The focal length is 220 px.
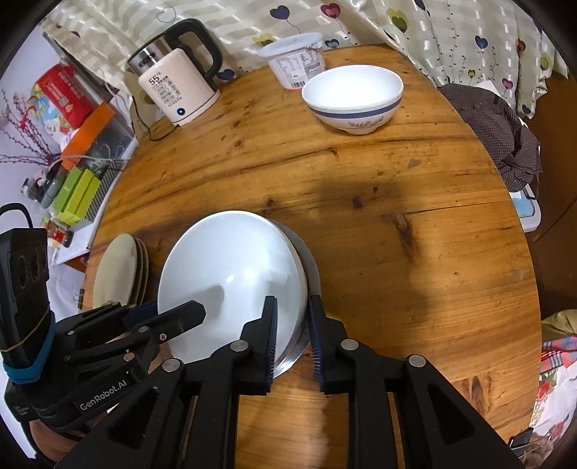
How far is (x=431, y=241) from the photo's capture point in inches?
6.10

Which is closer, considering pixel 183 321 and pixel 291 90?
pixel 183 321

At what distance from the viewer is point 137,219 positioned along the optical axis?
0.330 m

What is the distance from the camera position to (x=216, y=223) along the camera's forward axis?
0.156 m

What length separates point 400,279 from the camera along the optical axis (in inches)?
6.07

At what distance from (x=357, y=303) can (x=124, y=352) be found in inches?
6.38

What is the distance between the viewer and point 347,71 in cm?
20.4

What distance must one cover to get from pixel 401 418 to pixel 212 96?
59.1 cm

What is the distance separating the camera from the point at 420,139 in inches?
7.71

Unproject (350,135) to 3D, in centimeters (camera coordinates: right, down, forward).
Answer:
(7.3, -12.8, 23.1)

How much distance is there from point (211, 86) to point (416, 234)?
20.72 inches

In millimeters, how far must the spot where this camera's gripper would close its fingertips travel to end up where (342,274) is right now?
62

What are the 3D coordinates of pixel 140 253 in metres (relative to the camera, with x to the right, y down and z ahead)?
(-0.193, 0.011, 0.244)

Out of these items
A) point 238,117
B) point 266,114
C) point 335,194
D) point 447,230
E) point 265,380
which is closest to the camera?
point 265,380

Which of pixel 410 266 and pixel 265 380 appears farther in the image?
pixel 410 266

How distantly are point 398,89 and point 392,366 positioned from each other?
23.5 centimetres

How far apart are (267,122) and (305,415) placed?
0.362 metres

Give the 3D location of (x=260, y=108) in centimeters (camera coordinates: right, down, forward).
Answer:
(-4.8, -23.6, 33.0)

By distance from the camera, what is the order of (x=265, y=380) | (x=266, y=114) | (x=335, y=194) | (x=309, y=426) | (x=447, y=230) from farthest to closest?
1. (x=266, y=114)
2. (x=335, y=194)
3. (x=447, y=230)
4. (x=309, y=426)
5. (x=265, y=380)

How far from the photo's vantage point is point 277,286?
0.154 metres

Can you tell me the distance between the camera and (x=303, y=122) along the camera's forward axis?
270 mm

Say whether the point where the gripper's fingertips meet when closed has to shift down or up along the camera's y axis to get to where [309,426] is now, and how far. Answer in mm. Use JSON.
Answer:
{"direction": "down", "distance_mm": 104}

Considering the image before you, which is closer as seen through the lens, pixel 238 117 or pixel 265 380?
pixel 265 380

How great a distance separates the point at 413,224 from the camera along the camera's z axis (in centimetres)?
16.6

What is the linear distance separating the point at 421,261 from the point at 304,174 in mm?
147

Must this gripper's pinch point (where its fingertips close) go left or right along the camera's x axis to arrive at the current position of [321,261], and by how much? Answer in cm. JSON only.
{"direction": "right", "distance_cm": 2.7}

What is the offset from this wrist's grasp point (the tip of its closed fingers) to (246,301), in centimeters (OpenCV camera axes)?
(-3.4, 0.7, 3.9)
